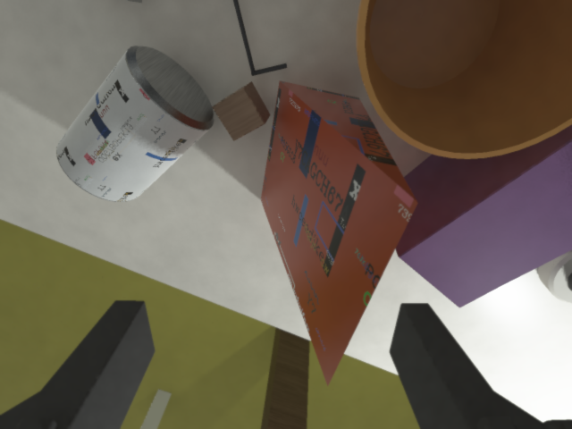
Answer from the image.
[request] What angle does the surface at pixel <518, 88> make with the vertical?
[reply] 9°
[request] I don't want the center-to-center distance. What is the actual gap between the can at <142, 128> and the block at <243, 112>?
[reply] 0.4 centimetres
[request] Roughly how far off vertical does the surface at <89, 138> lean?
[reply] 68°
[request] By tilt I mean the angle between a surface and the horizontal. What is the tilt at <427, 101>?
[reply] 78°
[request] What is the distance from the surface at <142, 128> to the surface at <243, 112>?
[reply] 7.5 centimetres
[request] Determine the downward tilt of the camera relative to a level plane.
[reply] 58°
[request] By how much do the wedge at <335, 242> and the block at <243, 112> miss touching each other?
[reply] 0.3 centimetres
